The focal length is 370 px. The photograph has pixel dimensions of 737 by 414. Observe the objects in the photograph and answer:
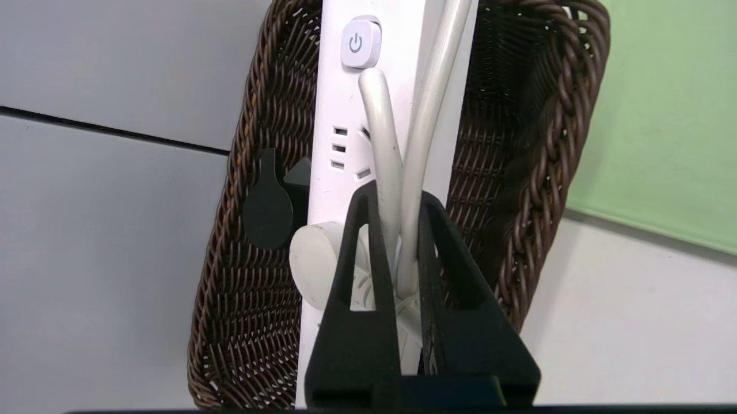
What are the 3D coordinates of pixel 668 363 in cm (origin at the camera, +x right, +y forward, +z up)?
(17.6, 21.4, -9.0)

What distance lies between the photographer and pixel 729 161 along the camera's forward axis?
7.95 inches

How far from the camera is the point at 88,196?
0.627 feet

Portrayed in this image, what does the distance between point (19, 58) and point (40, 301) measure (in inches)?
4.66

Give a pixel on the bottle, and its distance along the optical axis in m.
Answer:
[267, 202], 0.176 m

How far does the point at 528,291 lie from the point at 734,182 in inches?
5.65

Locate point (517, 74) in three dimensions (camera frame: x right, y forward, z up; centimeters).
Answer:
(8.8, 21.7, 8.0)

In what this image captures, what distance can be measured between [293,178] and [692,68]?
0.237 m

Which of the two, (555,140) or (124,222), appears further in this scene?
(124,222)

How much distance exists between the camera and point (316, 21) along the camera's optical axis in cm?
24.4

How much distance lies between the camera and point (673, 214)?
213mm

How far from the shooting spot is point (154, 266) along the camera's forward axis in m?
0.233

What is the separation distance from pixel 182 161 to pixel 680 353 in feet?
1.032

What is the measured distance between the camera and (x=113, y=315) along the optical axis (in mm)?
222

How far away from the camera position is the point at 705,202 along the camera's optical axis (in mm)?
206

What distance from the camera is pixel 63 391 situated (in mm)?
213

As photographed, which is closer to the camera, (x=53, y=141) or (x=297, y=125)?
(x=53, y=141)

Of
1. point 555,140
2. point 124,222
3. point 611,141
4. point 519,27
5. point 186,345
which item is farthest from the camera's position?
point 186,345
